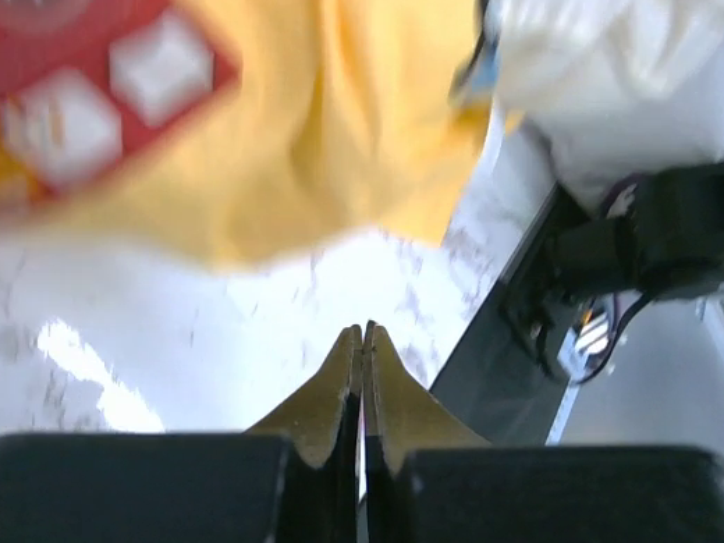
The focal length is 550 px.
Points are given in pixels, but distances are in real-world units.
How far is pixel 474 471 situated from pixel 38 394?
0.691 ft

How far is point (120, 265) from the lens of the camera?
22.9 cm

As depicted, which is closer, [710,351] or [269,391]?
[269,391]

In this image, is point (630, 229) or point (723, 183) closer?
point (723, 183)

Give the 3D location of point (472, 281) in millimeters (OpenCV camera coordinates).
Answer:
(79, 7, 392)

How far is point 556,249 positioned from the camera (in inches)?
17.58

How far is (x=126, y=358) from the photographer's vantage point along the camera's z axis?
0.22 meters

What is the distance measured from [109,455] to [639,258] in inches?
16.25

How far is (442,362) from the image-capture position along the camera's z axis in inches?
13.83

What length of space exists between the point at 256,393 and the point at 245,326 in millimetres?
32

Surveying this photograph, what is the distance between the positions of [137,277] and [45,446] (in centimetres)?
21.1

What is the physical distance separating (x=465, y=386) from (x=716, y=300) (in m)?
0.61

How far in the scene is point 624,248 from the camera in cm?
41.2

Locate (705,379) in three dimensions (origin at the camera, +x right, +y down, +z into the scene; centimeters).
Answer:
(43.6, 13.7, 68.1)

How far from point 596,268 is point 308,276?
0.25 meters

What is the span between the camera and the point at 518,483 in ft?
0.11

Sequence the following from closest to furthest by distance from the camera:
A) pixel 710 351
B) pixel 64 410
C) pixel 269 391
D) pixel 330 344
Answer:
pixel 64 410, pixel 269 391, pixel 330 344, pixel 710 351

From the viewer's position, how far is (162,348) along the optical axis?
0.766ft

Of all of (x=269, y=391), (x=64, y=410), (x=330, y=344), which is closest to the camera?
(x=64, y=410)

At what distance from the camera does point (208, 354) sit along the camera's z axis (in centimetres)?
24.7

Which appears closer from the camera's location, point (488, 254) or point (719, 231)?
point (719, 231)

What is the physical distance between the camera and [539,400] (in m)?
0.41

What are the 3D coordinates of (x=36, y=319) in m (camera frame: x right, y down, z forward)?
(-0.122, 0.018, 0.204)
